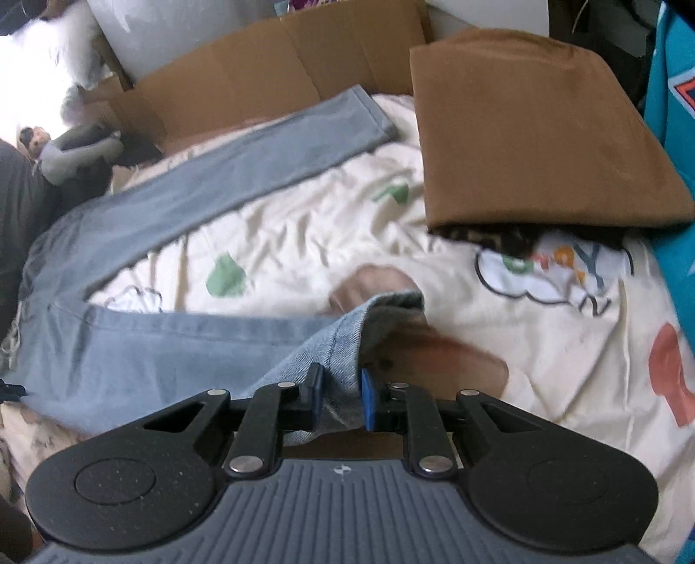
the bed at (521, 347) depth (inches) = 8.9
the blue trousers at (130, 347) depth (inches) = 12.5
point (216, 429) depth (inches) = 2.8
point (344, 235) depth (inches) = 13.1
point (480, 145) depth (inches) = 10.3
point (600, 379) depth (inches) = 7.4
